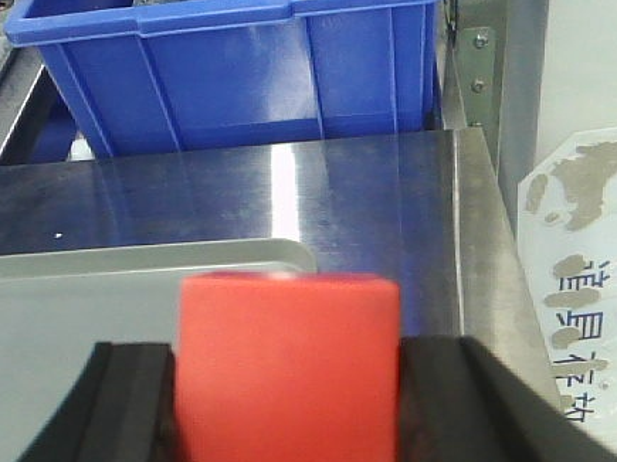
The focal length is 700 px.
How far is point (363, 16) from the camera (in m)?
0.52
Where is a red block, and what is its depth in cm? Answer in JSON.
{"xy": [285, 401], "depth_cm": 10.8}
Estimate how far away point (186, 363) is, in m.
0.11
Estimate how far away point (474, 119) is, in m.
0.72
